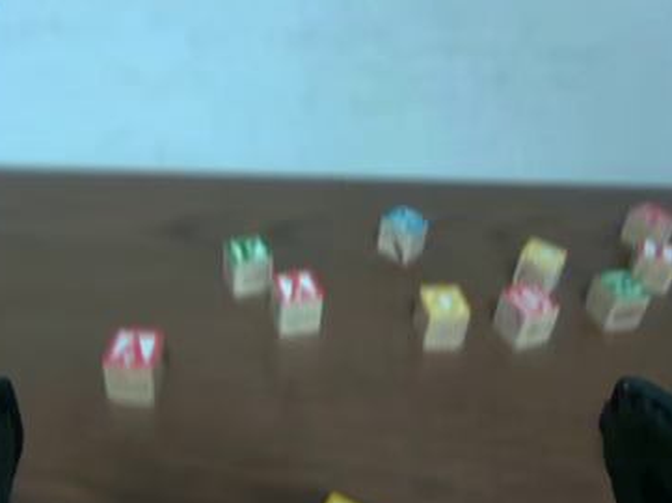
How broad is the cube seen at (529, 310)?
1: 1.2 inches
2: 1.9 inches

2

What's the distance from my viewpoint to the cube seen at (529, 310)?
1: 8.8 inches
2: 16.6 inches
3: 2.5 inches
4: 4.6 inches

2

